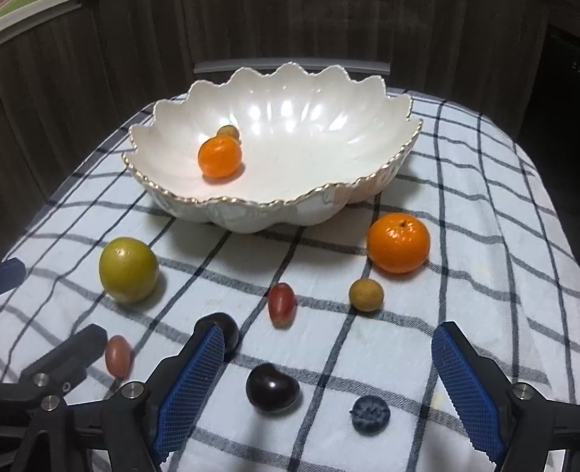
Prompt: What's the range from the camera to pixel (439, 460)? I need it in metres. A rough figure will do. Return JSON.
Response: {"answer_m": 0.13}

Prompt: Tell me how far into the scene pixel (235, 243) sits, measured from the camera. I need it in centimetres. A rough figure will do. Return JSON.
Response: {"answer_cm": 26}

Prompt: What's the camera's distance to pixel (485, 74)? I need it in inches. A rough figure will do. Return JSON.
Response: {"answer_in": 26}

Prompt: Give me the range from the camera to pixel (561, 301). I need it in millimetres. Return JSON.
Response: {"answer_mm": 174}

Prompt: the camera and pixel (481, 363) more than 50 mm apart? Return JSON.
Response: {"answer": true}

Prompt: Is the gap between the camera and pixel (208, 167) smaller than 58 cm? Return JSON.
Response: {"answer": true}

